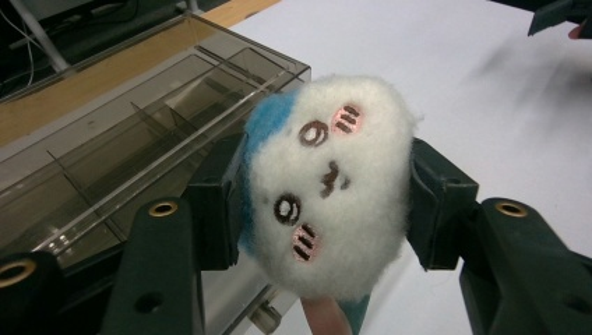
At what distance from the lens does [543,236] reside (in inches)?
2.46

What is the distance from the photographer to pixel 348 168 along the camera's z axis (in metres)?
0.09

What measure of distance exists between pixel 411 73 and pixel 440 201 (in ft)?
1.12

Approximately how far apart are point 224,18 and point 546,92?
440 millimetres

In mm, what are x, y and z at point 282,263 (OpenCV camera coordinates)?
(-4, 29, 92)

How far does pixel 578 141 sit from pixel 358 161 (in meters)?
0.34

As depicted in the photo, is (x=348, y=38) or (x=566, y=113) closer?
(x=566, y=113)

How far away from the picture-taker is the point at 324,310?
90 mm

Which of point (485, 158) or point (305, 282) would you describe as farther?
point (485, 158)

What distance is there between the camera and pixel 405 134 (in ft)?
0.31

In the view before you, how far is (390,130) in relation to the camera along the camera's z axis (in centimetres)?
9.1

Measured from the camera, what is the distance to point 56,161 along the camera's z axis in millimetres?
228

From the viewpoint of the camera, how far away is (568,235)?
24.6cm

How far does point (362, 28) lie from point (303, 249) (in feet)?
1.39

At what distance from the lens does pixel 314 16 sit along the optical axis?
0.46 m

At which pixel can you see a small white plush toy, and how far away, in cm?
(328, 189), 8.8 cm

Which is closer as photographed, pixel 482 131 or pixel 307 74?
pixel 307 74

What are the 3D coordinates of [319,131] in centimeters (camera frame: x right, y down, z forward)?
(0.7, -1.1, 9.1)
